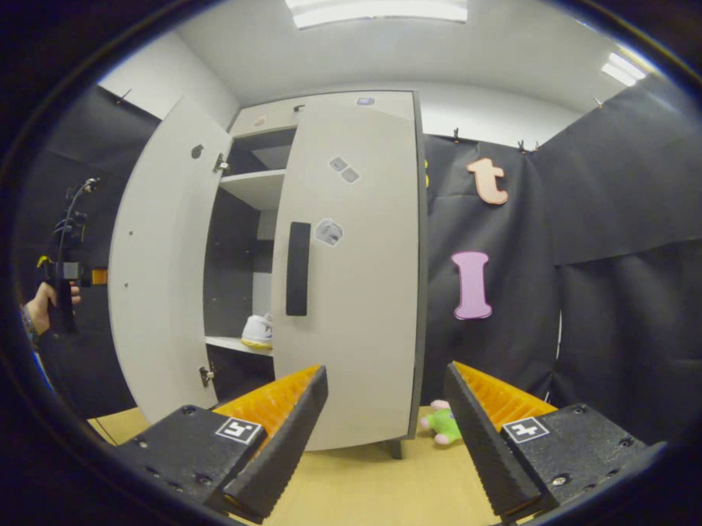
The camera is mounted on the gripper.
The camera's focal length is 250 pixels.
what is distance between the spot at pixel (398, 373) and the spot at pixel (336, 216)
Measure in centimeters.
35.6 centimeters.
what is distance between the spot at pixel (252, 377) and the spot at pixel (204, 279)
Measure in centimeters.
41.1 centimeters.
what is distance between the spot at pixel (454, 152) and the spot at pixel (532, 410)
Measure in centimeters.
135.3 centimeters.
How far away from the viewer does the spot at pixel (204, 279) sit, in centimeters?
52.5 centimeters.
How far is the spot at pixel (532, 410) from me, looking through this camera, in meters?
0.065 meters.
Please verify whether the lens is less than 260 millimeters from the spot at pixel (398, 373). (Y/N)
N.
